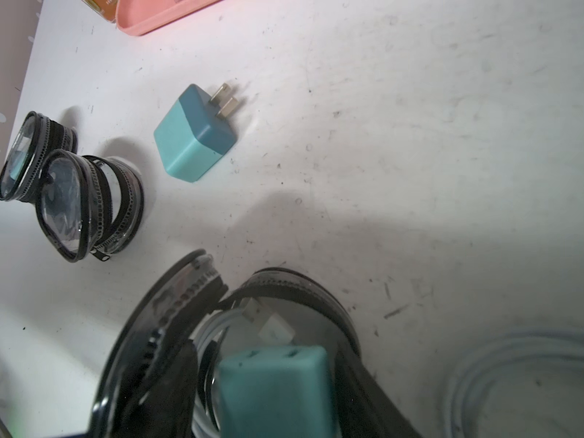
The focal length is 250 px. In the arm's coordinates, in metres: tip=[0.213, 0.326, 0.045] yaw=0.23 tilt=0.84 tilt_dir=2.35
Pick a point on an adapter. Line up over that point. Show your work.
Adapter: at (274, 390)
Where the gripper would land: (267, 356)
Offset right in the image ≈ 0.009 m
Offset up in the image ≈ -0.006 m
Image right, in the arm's axes = (cos(yaw), sin(yaw)) = (cos(0.23), sin(0.23)) = (0.974, 0.228)
Image up, in the arm's axes = (-sin(yaw), cos(yaw)) = (-0.228, 0.974)
Move = offset right × image right + offset up × image up = 0.009 × (0.974, 0.228) + (-0.006) × (-0.228, 0.974) = (0.010, -0.004) m
New position = tip + move = (0.213, 0.326) + (0.010, -0.004) = (0.223, 0.322) m
Length of the move = √(0.010² + (-0.004)²) = 0.011 m
Lined up before the move (within 0.02 m)? 0.011 < 0.02, so yes
